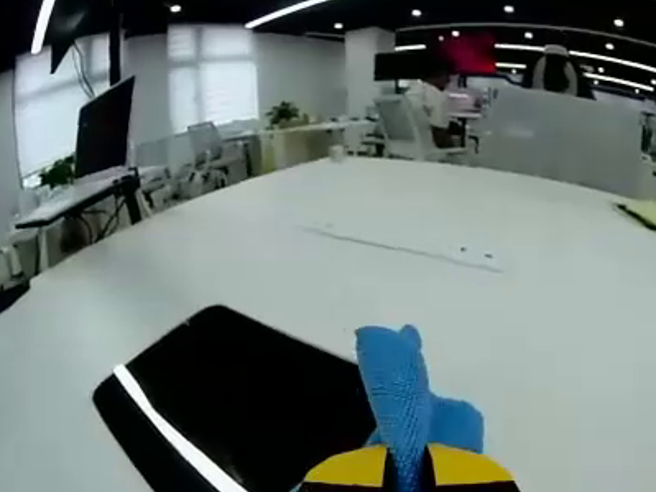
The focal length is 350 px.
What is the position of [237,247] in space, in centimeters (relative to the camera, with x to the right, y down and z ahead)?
(-12.7, 0.0, 47.3)

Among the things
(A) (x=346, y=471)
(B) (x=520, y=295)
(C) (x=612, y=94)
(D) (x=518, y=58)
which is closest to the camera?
(A) (x=346, y=471)

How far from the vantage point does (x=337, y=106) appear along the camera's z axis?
565.1 cm

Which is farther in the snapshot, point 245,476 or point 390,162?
point 390,162

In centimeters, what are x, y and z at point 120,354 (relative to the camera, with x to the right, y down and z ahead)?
(-19.9, 9.1, 27.0)

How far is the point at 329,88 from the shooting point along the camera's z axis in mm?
5471

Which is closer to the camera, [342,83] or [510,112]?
[510,112]

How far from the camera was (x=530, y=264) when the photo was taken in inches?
13.49

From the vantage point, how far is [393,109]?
190.2cm

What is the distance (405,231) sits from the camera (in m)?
0.463

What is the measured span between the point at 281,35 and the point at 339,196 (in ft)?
17.255

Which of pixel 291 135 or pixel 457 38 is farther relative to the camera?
pixel 291 135

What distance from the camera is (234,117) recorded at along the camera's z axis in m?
4.584

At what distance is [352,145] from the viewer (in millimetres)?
4161

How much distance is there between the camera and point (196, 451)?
16.9 cm

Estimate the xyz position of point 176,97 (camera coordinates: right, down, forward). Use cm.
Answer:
(-206.1, -198.3, 398.2)

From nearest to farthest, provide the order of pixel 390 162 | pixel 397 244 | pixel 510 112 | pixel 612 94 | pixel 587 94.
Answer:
pixel 397 244 → pixel 510 112 → pixel 390 162 → pixel 587 94 → pixel 612 94

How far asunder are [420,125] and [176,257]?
5.400ft

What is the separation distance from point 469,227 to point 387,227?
0.385ft

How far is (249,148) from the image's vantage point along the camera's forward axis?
154.72 inches

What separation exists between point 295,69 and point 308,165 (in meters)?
4.742

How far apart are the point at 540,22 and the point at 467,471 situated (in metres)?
5.937

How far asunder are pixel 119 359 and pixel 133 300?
0.116 m
